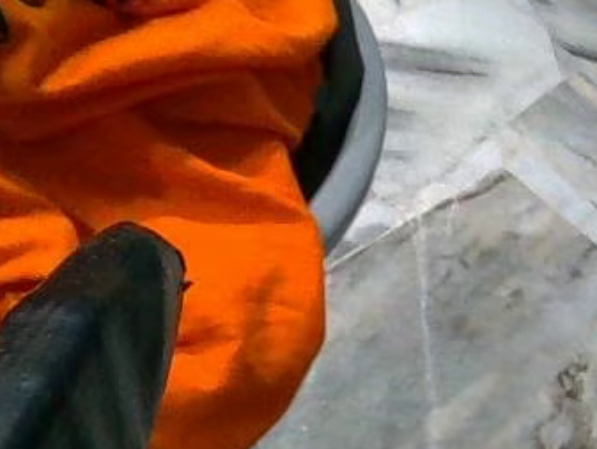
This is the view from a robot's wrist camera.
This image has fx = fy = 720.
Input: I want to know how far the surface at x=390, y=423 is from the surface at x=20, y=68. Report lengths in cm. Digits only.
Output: 73.3
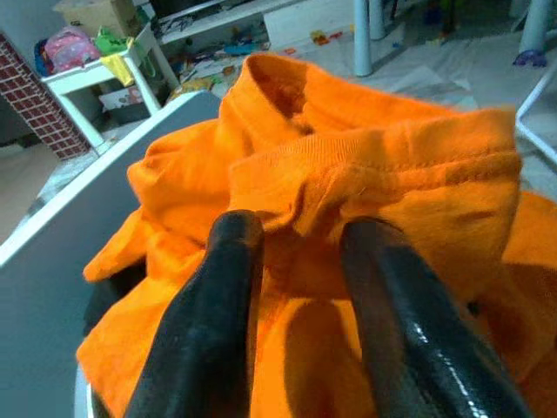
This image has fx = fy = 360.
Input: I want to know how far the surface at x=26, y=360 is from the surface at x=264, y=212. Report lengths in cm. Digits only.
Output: 27.8
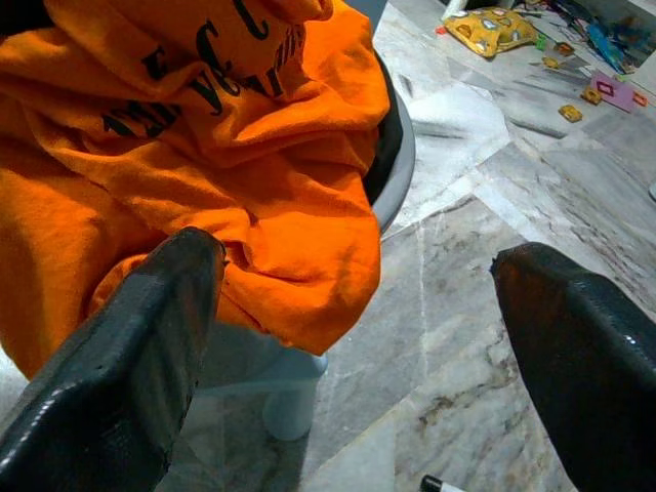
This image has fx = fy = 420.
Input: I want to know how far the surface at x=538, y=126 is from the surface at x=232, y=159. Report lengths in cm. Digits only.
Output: 147.1
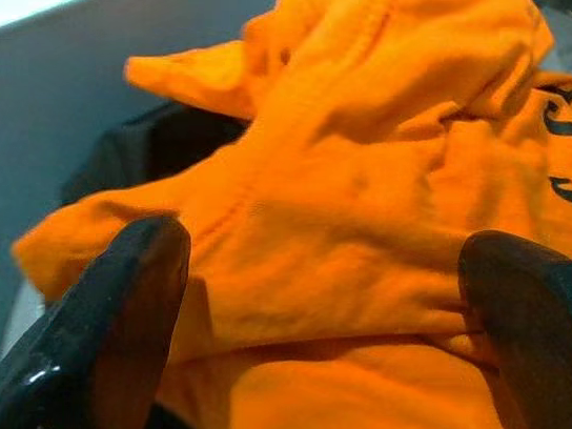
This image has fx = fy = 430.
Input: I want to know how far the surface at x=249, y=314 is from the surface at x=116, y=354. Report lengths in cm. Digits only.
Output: 3.9
